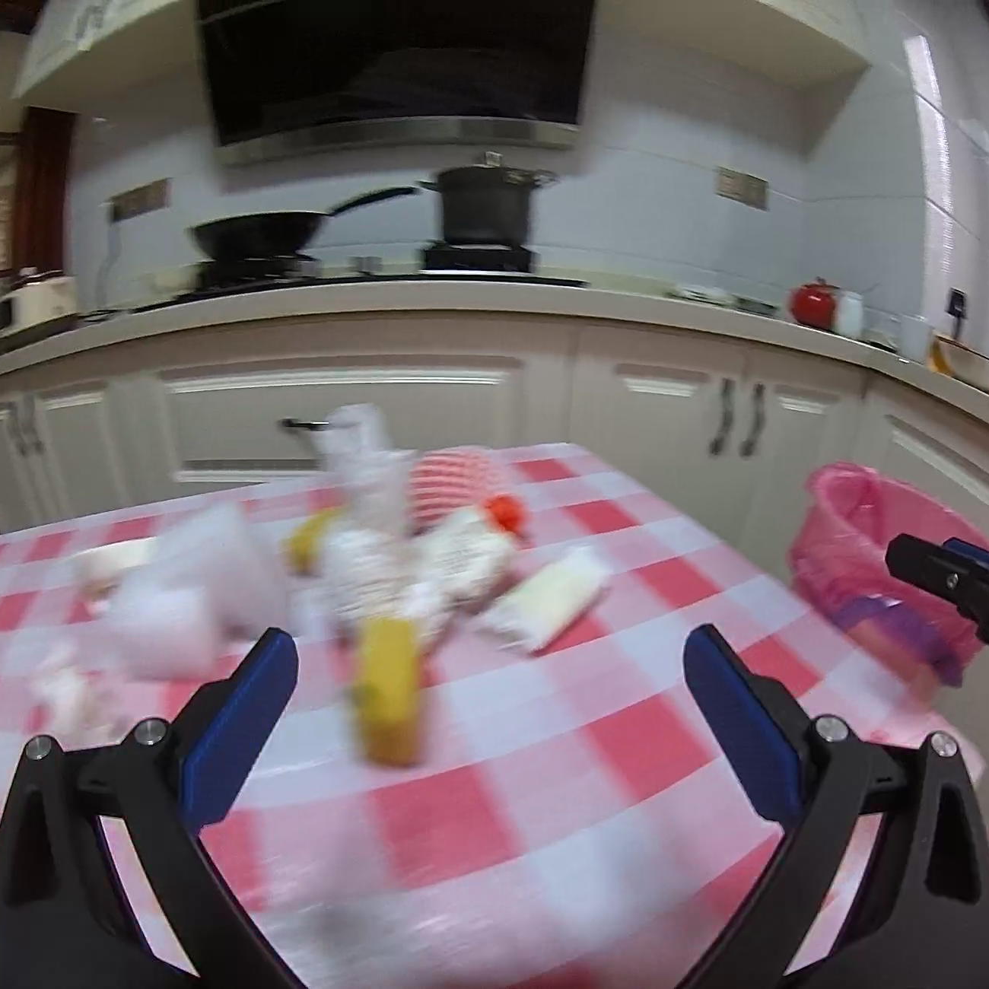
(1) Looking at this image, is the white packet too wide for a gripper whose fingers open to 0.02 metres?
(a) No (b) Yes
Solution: b
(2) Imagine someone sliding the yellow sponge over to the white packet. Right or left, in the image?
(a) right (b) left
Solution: a
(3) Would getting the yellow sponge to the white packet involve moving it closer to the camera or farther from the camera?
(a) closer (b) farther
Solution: b
